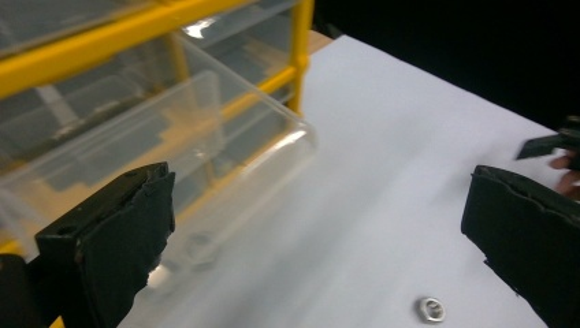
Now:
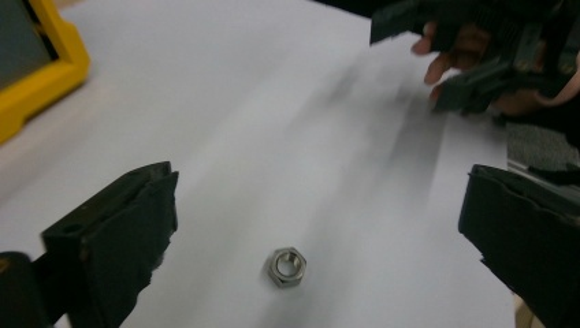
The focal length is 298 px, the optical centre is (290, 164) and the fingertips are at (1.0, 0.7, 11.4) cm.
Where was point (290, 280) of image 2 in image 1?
[434, 320]
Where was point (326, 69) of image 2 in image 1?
[462, 155]
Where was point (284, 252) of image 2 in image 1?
[430, 300]
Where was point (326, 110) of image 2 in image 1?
[459, 193]
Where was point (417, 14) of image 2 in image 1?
[561, 145]
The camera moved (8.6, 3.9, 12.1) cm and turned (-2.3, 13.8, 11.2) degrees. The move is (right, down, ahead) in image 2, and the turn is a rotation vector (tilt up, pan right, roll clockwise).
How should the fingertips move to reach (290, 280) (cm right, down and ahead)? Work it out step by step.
Match in image 1: (434, 320)
Lens distortion: small
Without the rotation = (434, 320) rotated by (2.3, -13.8, -11.2) degrees = (375, 271)
Disparity in x = 375 - 290 = 85 px
Pixels from centre = 375 - 290 = 85 px
Depth = (focal length * move right - pixels from centre * move ahead) / disparity = (298 * 8.6 - 85 * 12.1) / 85 = (2562.8 - 1028.5) / 85 = 1534.3 / 85 = 18.1 cm
Right of the camera = (x - centre x) * depth / focal length = (290 - 290) * 18.1 / 298 = 0.0 cm
Down from the camera = (y - centre y) * depth / focal length = (280 - 164) * 18.1 / 298 = 7.0 cm
From the fingertips = (right, down, depth) - fingertips = (0.0, 7.0, 18.1) - (1.0, 0.7, 11.4) = (-1.0, 6.3, 6.7) cm
Would the fingertips close on that exact spot? no
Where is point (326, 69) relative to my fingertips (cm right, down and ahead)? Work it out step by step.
Match in image 1: (462, 155)
Lens distortion: small
Without the rotation = (462, 155) rotated by (2.3, -13.8, -11.2) degrees = (372, 121)
Disparity in y = 121 - 69 = 52 px
Pixels from centre = 121 - 164 = -43 px
Depth = (focal length * move down - pixels from centre * move ahead) / disparity = (298 * 3.9 - (-43) * 12.1) / 52 = (1162.2 - (-520.3)) / 52 = 1682.5 / 52 = 32.4 cm
Right of the camera = (x - centre x) * depth / focal length = (326 - 290) * 32.4 / 298 = 3.9 cm
Down from the camera = (y - centre y) * depth / focal length = (69 - 164) * 32.4 / 298 = -10.3 cm
From the fingertips = (right, down, depth) - fingertips = (3.9, -10.3, 32.4) - (1.0, 0.7, 11.4) = (2.9, -11.0, 21.0) cm
Would the fingertips close on that exact spot? no
